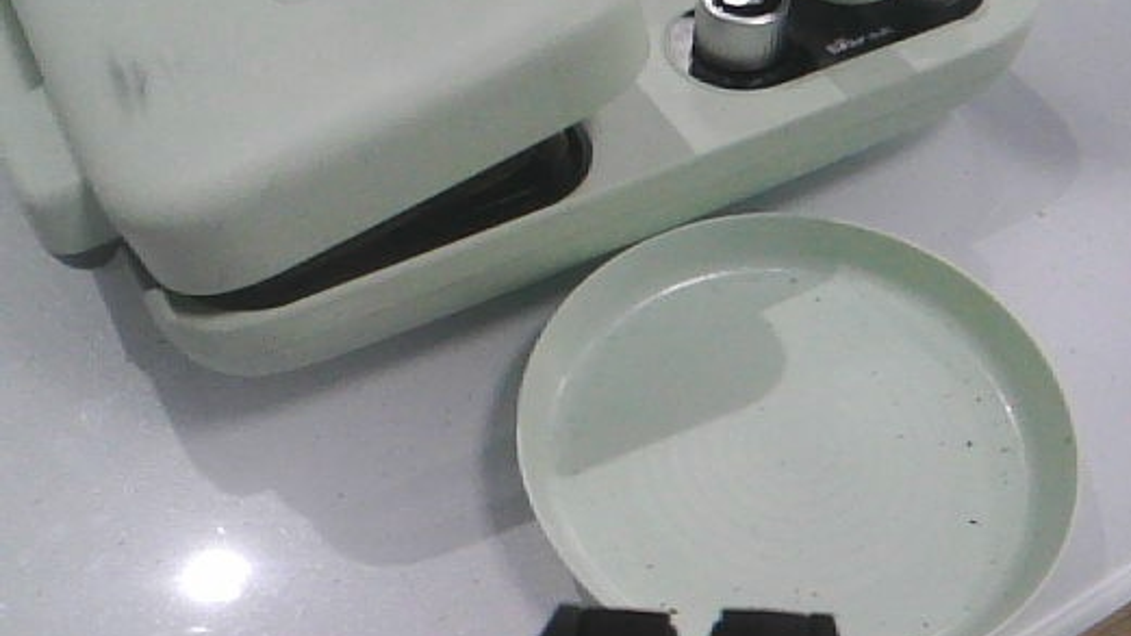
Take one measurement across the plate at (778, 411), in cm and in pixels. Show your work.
True size ≈ 18.2 cm
Edge pixels: (520, 409), (1076, 479)
Apparent size = sqrt((1076 - 520)^2 + (479 - 409)^2) = 560 px
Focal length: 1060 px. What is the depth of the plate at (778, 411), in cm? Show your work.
Distance = focal length * true size / apparent size = 1060 * 18.2 / 560 = 34.5 cm
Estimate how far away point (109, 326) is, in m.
0.378
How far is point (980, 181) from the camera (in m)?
0.446
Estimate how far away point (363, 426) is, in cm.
36.2
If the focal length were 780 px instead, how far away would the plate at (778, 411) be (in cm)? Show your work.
Distance = focal length * true size / apparent size = 780 * 18.2 / 560 = 25.4 cm
